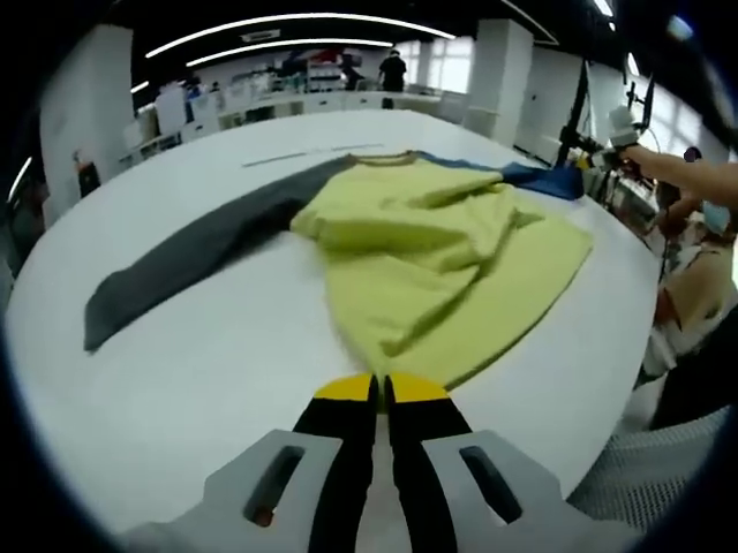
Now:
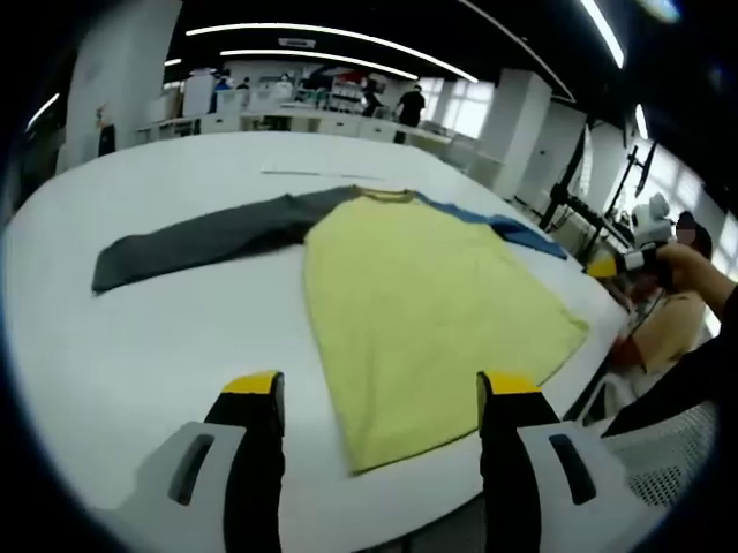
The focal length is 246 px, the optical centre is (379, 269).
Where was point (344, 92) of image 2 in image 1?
[321, 73]
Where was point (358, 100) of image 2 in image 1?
[337, 78]
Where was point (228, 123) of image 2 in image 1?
[209, 127]
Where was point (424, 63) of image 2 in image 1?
[397, 29]
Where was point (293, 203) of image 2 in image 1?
[282, 187]
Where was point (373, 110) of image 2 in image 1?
[354, 83]
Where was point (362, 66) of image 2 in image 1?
[333, 43]
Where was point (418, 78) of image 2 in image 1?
[393, 45]
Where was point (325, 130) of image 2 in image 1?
[309, 111]
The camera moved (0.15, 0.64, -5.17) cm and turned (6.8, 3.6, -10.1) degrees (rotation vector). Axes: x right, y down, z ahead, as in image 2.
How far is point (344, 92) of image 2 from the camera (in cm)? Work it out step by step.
In image 1: (321, 73)
Lens distortion: too large to triangulate
Depth by eye ≈ 455.3 cm
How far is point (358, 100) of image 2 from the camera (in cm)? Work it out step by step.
In image 1: (337, 78)
Lens distortion: too large to triangulate
Depth by eye ≈ 453.7 cm
